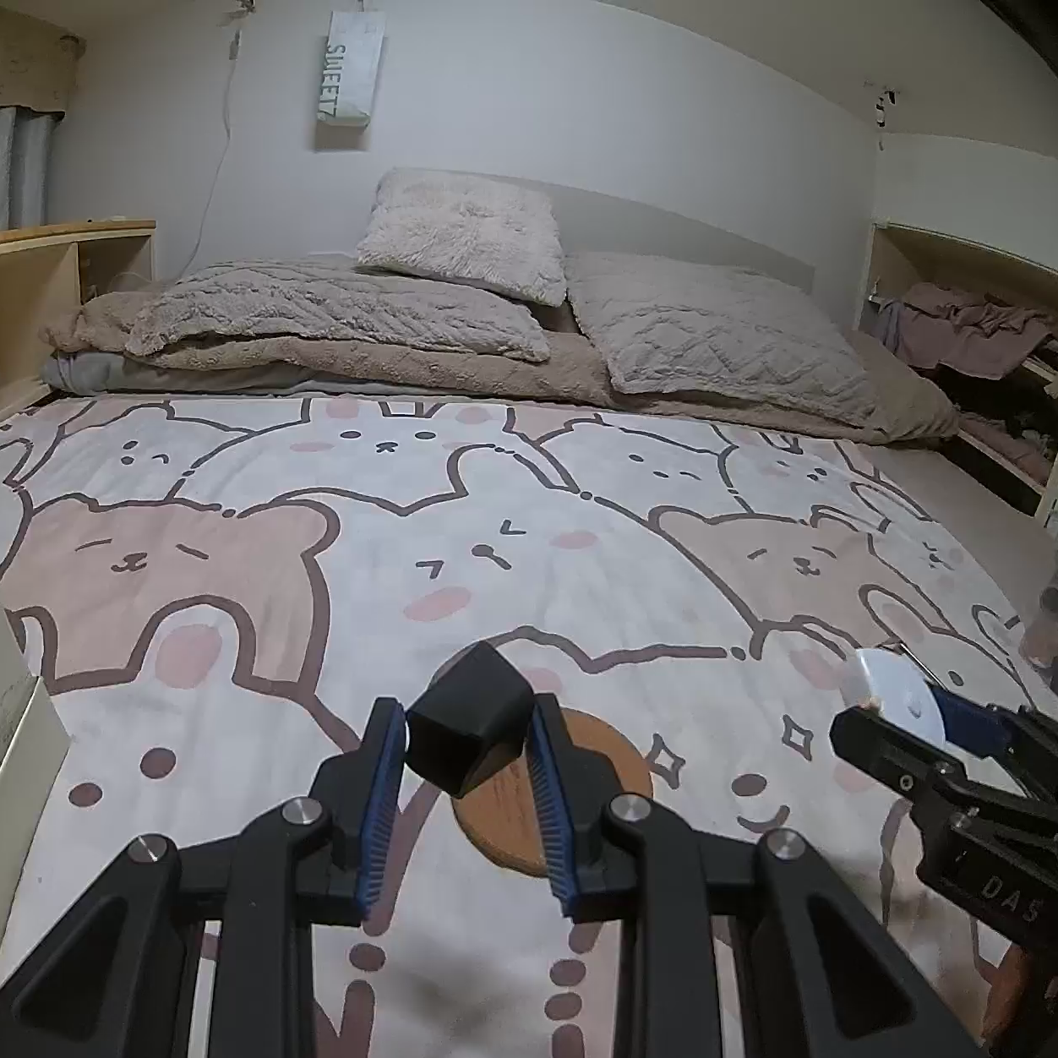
Q: Jaw opening for the stiff black cube at <467, 726>?
A: 33 millimetres
Q: Q: distance between the stiff black cube at <467, 726> and the bedspread at <219, 574>?
A: 310 millimetres
Q: Range to the stiff black cube at <467, 726>?
A: 106 millimetres
